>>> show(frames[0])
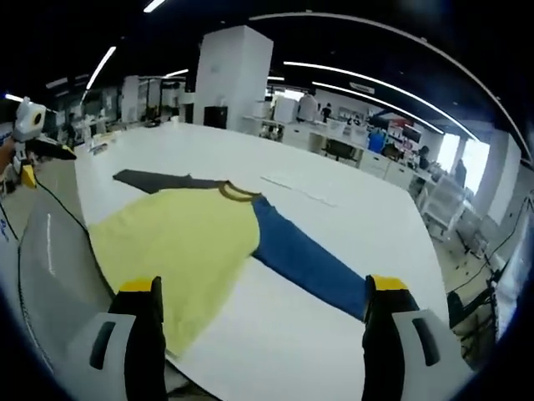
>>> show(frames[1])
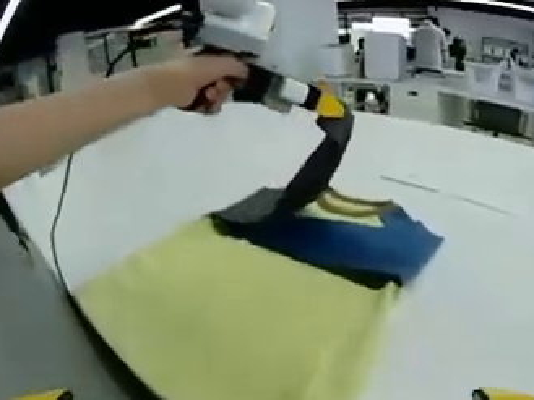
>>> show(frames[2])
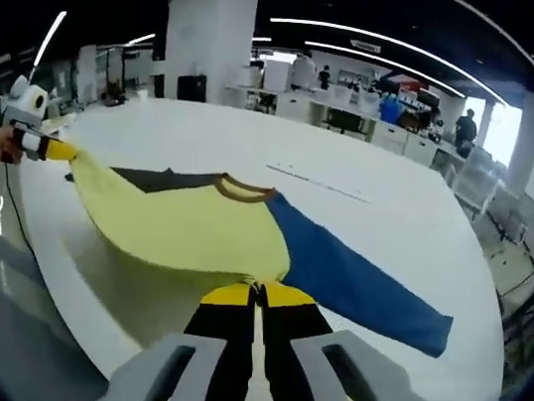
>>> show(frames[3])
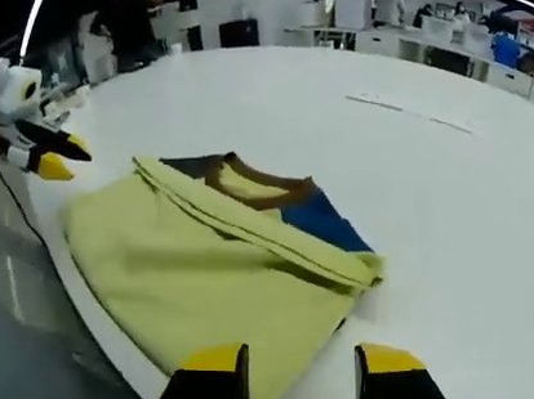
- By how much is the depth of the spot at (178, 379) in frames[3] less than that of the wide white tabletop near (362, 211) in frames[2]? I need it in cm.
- 38.2 cm
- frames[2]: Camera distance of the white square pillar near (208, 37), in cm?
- Roughly 217.4 cm
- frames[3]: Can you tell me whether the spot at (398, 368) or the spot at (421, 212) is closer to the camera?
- The spot at (398, 368)
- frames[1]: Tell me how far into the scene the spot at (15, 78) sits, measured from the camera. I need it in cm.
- Roughly 455.6 cm
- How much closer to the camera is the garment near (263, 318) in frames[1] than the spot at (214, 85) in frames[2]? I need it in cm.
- 222.8 cm
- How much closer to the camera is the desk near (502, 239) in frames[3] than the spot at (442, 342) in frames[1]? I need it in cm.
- 8.2 cm
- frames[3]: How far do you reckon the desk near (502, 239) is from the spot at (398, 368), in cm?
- Roughly 24.1 cm
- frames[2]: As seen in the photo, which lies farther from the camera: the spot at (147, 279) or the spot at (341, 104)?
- The spot at (341, 104)
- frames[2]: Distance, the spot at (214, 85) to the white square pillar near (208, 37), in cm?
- Roughly 75.7 cm
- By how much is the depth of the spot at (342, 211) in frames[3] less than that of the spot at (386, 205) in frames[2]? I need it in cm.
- 22.2 cm
